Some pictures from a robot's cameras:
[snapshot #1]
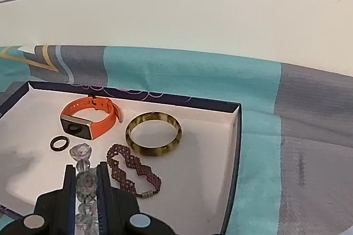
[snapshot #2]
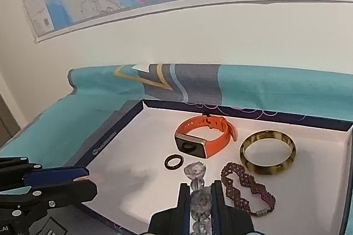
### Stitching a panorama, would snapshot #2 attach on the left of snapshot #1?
Yes

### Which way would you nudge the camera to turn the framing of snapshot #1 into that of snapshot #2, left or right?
Left

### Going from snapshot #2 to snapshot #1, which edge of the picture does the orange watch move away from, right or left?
Right

